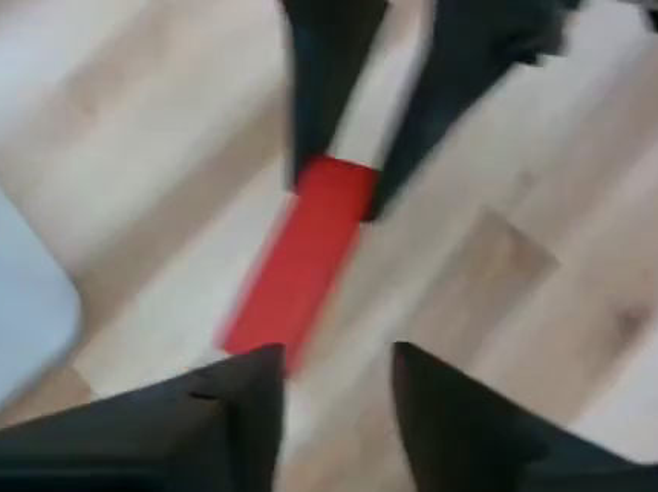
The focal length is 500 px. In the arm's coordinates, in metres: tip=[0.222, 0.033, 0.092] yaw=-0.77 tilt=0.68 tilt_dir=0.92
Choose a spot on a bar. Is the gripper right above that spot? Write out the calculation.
Bar: pixel (299, 262)
Going straight down, the gripper lands at: (341, 405)
Error right in the image ≈ -0.011 m
Error up in the image ≈ 0.038 m
Image right, in the arm's axes = (cos(yaw), sin(yaw)) = (cos(-0.77), sin(-0.77)) = (0.718, -0.696)
Image up, in the arm's axes = (-sin(yaw), cos(yaw)) = (0.696, 0.718)
Move = error right * image right + error up * image up = -0.011 * (0.718, -0.696) + 0.038 * (0.696, 0.718) = (0.019, 0.035) m
New position = tip + move = (0.222, 0.033) + (0.019, 0.035) = (0.241, 0.068) m
Distance to move = sqrt(0.019^2 + 0.035^2) = 0.040 m
Lined up (within 0.02 m)? 0.040 >= 0.02, so no
